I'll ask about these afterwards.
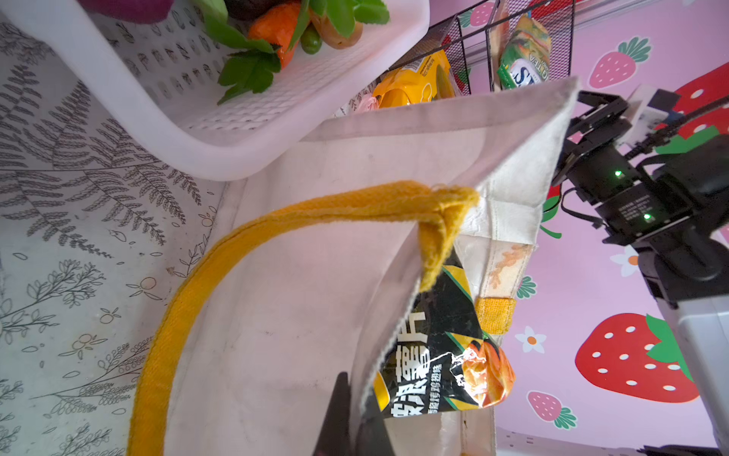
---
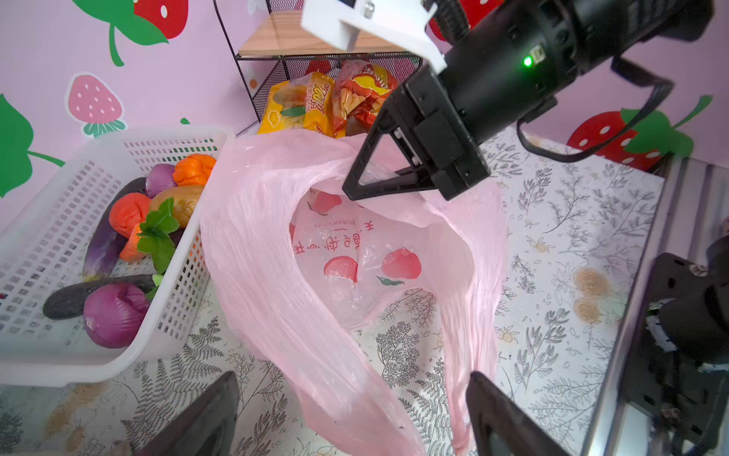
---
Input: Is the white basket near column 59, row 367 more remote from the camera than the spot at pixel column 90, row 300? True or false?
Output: False
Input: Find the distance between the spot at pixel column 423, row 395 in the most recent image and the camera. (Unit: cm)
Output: 28.0 centimetres, roughly.
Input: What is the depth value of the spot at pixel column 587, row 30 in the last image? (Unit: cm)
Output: That's 10.5 centimetres.
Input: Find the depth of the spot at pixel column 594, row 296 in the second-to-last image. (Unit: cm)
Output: Looks like 55.0 centimetres.
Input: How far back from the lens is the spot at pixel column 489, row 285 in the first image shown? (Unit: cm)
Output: Approximately 21.3 centimetres.
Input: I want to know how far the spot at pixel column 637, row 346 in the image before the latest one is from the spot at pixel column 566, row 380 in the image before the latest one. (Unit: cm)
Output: That's roughly 15.3 centimetres.
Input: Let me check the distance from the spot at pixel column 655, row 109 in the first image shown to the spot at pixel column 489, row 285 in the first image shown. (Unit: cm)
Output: ~29.2 centimetres
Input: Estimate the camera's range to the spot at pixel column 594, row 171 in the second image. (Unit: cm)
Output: I'd estimate 41.1 centimetres.
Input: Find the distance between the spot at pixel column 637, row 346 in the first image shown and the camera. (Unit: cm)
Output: Estimated at 51.5 centimetres.
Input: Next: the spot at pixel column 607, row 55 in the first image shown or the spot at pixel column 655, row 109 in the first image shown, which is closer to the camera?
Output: The spot at pixel column 655, row 109 in the first image shown, it seems.
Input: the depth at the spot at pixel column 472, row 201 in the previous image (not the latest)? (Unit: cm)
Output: It's 6.5 centimetres away.
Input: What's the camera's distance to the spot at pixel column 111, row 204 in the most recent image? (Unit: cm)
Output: It's roughly 41.9 centimetres from the lens.
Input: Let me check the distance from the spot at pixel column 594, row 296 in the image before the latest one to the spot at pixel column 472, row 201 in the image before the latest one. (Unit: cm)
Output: Around 70.0 centimetres, point to point.
